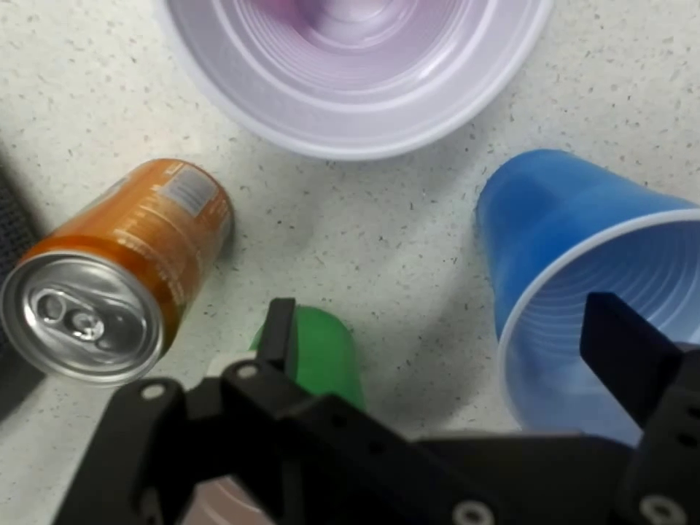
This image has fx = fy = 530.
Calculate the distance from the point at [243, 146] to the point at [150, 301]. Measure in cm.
The distance is about 10.5 cm.
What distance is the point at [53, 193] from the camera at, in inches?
Its depth is about 10.4 in.
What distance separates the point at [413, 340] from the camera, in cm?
It's roughly 30.3 cm from the lens.
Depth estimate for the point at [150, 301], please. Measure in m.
0.174 m.
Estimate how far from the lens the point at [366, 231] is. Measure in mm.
Roughly 273 mm.
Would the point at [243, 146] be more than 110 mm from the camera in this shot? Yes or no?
Yes.
